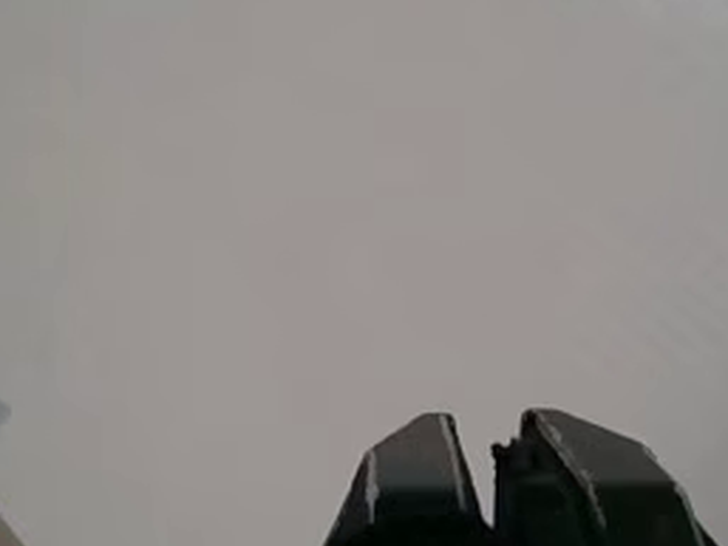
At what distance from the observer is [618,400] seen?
0.73 m

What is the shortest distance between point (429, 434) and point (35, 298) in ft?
2.65

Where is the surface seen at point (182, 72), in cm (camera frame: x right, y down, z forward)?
(-13.4, -14.7, 83.2)

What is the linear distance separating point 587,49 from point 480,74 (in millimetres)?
73

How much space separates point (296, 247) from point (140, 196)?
131 mm

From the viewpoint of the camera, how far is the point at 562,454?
78 mm

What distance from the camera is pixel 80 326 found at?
33.03 inches

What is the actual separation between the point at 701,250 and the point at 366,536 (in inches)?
26.97

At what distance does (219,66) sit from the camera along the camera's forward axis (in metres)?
0.82

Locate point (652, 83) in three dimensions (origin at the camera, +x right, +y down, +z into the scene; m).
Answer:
(0.188, -0.123, 0.736)

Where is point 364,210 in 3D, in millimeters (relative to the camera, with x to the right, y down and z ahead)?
(0, -42, 783)

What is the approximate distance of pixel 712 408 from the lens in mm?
718

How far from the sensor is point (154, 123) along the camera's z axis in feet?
2.74

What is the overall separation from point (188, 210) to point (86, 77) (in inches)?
5.31

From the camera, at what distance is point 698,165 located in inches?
28.51

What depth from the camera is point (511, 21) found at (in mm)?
765

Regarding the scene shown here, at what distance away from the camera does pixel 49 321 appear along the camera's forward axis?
84.7 centimetres

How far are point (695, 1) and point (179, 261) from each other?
398mm
